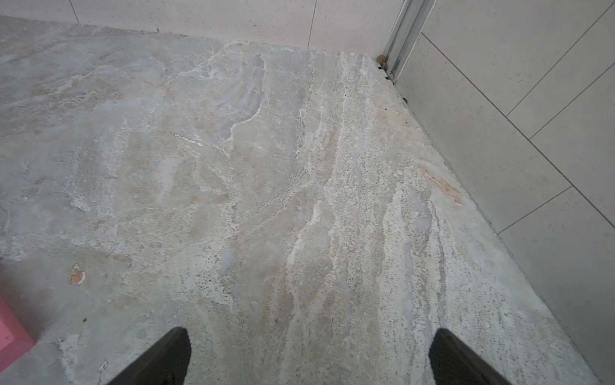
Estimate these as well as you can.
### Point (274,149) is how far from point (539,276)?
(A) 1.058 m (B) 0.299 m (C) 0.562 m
(B) 0.299 m

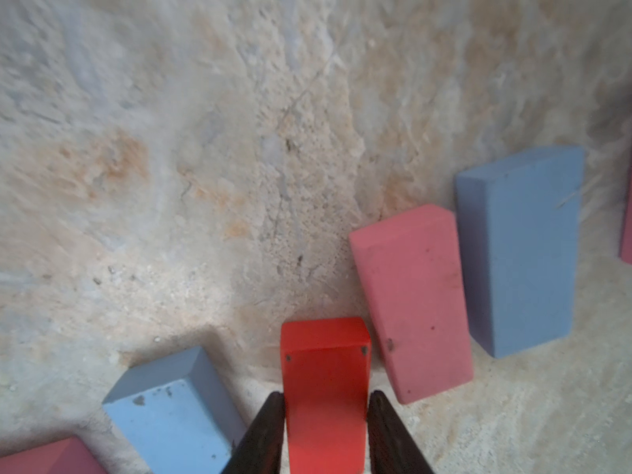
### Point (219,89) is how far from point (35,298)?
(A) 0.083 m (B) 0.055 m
(A) 0.083 m

